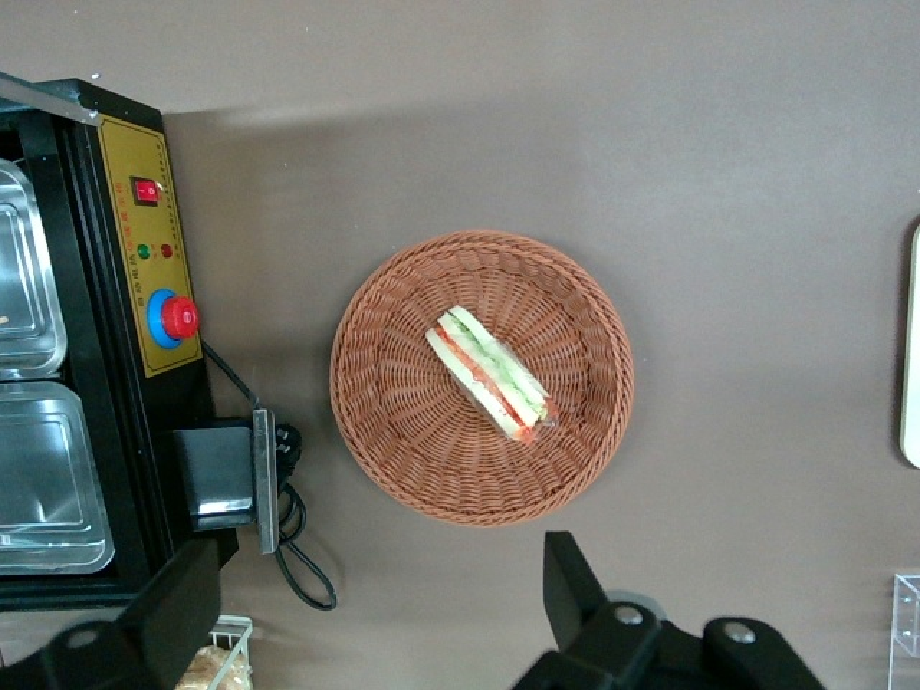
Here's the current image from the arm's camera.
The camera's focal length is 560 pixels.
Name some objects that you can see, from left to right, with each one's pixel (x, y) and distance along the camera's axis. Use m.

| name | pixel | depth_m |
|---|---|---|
| clear plastic container | [32, 332] | 0.492 |
| clear plastic container | [53, 519] | 0.546 |
| black machine | [115, 456] | 0.496 |
| round wicker basket | [397, 408] | 0.590 |
| wrapped sandwich | [483, 367] | 0.498 |

